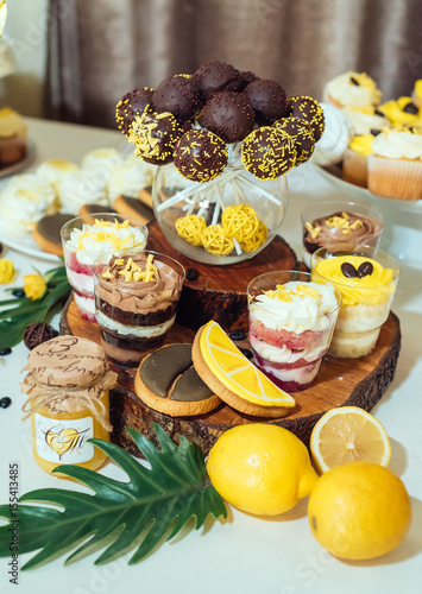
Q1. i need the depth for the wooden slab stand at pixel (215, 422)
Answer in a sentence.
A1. It's about 807 mm away.

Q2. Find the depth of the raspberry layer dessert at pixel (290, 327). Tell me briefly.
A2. 802 mm from the camera.

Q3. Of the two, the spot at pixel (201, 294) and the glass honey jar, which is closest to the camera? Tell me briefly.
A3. The glass honey jar, by the look of it.

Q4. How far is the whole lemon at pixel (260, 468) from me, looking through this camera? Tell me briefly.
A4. Looks like 746 mm.

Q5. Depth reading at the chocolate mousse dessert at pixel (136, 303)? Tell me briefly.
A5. 822 mm or so.

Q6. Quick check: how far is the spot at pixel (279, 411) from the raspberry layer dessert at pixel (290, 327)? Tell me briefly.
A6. Around 67 mm, point to point.

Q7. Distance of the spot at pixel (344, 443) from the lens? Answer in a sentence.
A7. That's 793 mm.

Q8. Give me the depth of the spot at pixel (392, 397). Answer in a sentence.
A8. The depth is 902 mm.

